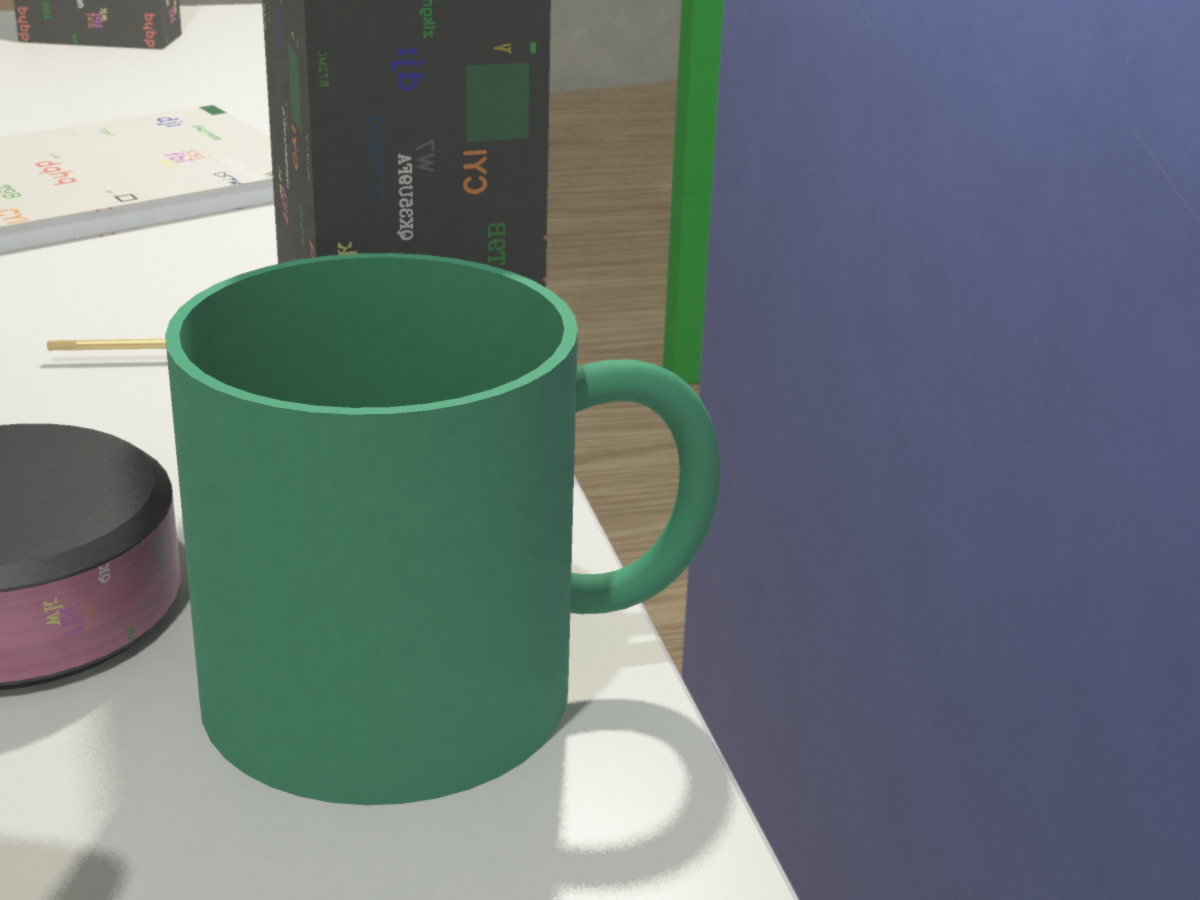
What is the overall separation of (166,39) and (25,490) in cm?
60.0

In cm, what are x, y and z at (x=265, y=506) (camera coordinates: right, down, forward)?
(-6.9, 1.2, 35.0)

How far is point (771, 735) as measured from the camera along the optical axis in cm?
121.1

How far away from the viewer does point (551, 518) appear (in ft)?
1.232

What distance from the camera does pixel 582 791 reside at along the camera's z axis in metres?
0.387

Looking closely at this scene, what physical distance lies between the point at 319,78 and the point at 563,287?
6.838 feet

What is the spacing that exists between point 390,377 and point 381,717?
0.096 m

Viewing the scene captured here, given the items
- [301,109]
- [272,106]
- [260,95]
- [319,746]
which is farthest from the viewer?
[260,95]

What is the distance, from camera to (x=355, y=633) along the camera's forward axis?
359mm

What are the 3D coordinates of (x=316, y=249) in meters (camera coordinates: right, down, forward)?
(-0.073, -0.052, 0.439)

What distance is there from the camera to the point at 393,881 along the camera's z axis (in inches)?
14.11

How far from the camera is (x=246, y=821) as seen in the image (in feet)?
1.228

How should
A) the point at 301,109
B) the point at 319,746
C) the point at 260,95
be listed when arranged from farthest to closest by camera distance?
the point at 260,95 → the point at 301,109 → the point at 319,746

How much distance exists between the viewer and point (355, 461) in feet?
1.117

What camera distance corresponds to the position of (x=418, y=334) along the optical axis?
0.422m

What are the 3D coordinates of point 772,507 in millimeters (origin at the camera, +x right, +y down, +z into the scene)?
(118, 39, 1165)

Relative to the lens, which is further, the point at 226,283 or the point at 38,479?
the point at 38,479

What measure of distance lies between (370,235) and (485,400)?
114 millimetres

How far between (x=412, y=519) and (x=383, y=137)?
0.126 metres

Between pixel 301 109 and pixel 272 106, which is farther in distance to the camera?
pixel 272 106

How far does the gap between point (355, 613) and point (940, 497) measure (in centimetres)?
59.7

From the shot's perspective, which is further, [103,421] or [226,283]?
[103,421]

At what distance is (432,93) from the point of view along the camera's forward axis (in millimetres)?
430
